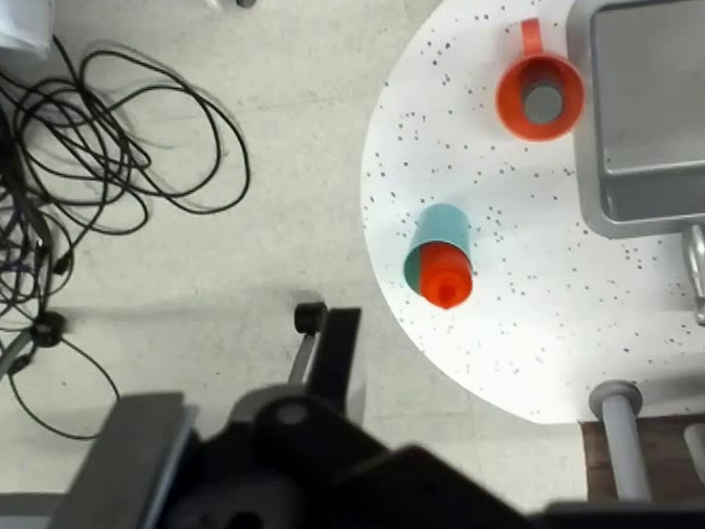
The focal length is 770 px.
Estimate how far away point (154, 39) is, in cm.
111.2
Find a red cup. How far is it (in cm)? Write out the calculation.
Position in the image: (542, 90)
Edges: (506, 70), (584, 99)
Size in the image = √((584 - 506)² + (99 - 70)²) = 83 px
True size ≈ 5.2 cm
Distance from the camera = focal length × true size / size in the image = 770 × 5.2 / 83 = 48.2 cm
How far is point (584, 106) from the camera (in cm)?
48.4
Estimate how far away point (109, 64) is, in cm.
113.6
